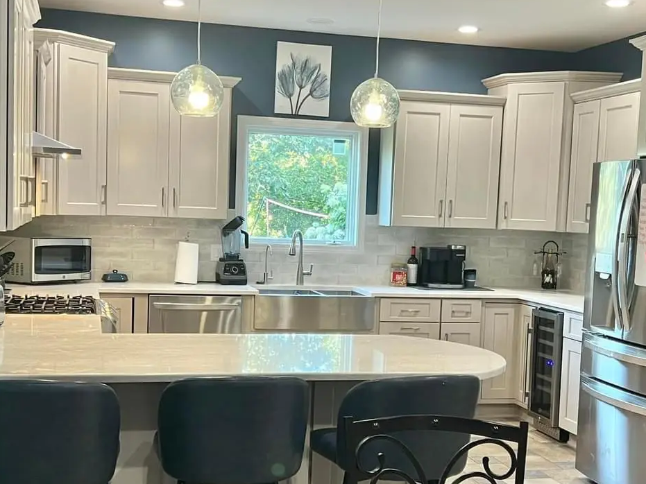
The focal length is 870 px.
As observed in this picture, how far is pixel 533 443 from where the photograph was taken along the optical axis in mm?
5749

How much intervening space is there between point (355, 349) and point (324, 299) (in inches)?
92.4

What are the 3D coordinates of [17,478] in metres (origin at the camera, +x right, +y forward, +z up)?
(-0.90, 2.56, -0.70)

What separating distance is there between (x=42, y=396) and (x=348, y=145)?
4369mm

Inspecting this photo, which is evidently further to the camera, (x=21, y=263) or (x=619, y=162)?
(x=21, y=263)

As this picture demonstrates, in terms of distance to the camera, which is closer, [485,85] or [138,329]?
[138,329]

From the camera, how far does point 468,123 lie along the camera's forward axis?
635 cm

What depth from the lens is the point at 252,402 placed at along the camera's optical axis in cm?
269

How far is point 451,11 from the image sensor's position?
559 centimetres

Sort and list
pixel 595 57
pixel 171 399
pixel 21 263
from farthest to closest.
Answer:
pixel 595 57 → pixel 21 263 → pixel 171 399

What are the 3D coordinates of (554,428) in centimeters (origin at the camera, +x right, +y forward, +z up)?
(153, 570, -123)

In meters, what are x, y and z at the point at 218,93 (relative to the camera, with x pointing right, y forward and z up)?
(-0.44, 3.68, 0.62)

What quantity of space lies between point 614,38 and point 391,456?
447cm

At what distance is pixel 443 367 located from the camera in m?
3.19

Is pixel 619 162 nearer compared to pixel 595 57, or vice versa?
pixel 619 162

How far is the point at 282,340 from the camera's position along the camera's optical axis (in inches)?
145

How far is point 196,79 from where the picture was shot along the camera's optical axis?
3593 mm

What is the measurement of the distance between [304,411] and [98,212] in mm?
3365

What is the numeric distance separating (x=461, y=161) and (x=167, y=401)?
13.5ft

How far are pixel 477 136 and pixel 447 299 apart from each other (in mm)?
1239

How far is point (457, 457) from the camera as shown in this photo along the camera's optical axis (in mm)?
2198

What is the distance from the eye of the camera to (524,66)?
679cm

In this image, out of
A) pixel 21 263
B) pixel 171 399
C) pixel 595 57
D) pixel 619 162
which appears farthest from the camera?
pixel 595 57
